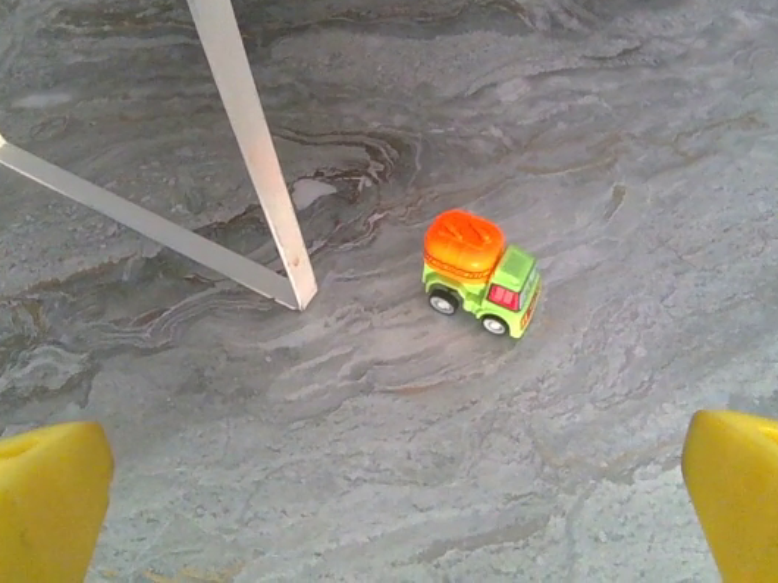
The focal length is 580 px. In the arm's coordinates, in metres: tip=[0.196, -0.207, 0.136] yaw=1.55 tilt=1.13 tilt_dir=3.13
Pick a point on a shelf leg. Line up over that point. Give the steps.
Shelf leg: pixel (240, 99)
Where the gripper would land: (394, 573)
Offset right in the image ≈ -0.042 m
Offset up in the image ≈ 0.095 m
Image right, in the arm's axes = (cos(yaw), sin(yaw)) = (cos(1.55), sin(1.55)) = (0.021, 1.000)
Image up, in the arm's axes = (-sin(yaw), cos(yaw)) = (-1.000, 0.021)
Move = offset right × image right + offset up × image up = -0.042 × (0.021, 1.000) + 0.095 × (-1.000, 0.021) = (-0.096, -0.040) m
New position = tip + move = (0.196, -0.207) + (-0.096, -0.040) = (0.100, -0.247) m
Length of the move = √((-0.096)² + (-0.040)²) = 0.104 m
Lined up before moving (within 0.02 m)? 0.104 ≥ 0.02, so no
